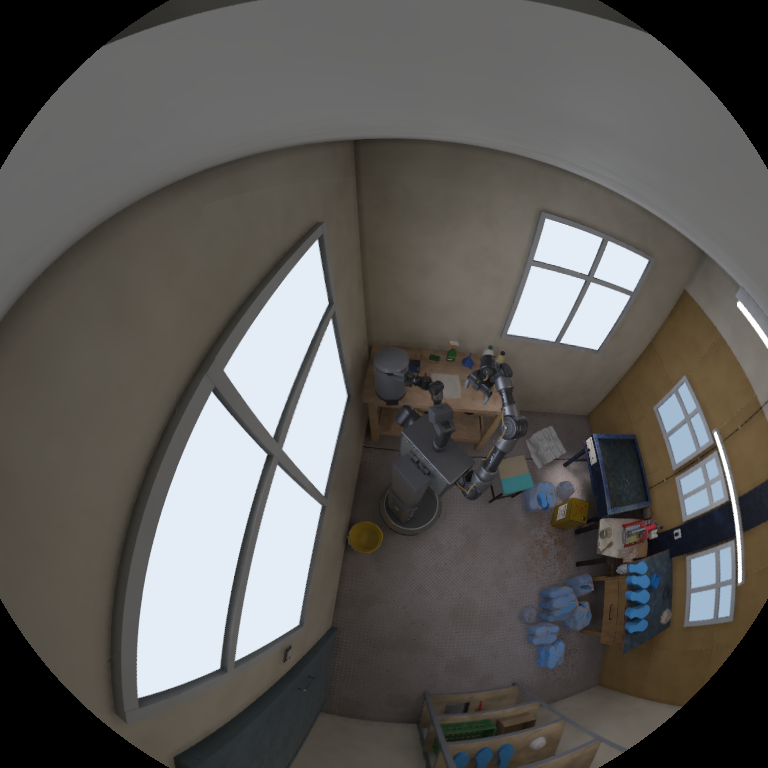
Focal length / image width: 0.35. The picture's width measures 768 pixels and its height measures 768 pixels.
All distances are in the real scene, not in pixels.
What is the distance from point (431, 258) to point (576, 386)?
221.8cm

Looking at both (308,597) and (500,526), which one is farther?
(500,526)

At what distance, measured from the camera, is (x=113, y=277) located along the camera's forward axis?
0.208 metres

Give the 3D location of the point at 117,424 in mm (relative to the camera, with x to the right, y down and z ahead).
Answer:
(-393, 60, 246)

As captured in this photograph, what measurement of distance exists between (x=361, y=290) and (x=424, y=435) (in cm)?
122.0

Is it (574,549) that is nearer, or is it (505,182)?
(505,182)

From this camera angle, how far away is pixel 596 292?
1.562m

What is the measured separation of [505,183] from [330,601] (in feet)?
10.562

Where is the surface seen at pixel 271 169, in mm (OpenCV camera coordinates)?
(-308, -587, 511)

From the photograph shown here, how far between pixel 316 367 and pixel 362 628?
2.276 metres

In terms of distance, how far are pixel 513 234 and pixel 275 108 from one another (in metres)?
1.894

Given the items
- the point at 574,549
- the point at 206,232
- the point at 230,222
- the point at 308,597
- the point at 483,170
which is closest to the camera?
the point at 206,232

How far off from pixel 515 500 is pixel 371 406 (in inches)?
69.98

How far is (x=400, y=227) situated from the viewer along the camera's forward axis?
1.533 meters

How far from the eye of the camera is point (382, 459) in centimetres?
266.2

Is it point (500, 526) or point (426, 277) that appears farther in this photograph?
point (500, 526)

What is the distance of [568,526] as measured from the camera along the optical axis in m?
1.957

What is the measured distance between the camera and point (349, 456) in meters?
2.078

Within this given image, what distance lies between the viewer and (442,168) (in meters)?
1.171

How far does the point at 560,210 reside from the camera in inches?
46.72

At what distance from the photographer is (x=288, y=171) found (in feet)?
1.950

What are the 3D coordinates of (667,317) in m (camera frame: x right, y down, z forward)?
(2.762, -0.648, 1.451)

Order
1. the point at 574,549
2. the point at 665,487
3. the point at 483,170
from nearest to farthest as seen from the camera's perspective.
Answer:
the point at 483,170 < the point at 665,487 < the point at 574,549
